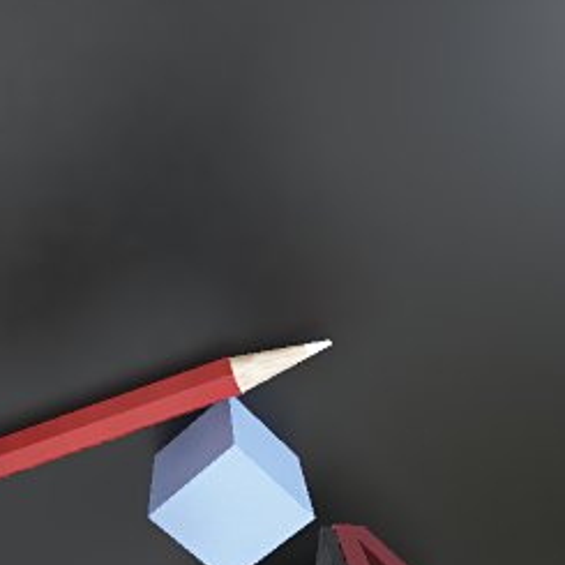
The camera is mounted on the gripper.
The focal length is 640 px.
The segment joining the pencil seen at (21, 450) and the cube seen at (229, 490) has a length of 5 cm.
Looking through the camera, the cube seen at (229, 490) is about 12 cm away.
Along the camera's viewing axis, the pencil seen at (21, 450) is 13 cm out.
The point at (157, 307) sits 13 cm from the camera.
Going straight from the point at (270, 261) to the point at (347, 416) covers 4 cm.
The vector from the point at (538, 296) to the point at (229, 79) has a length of 8 cm.
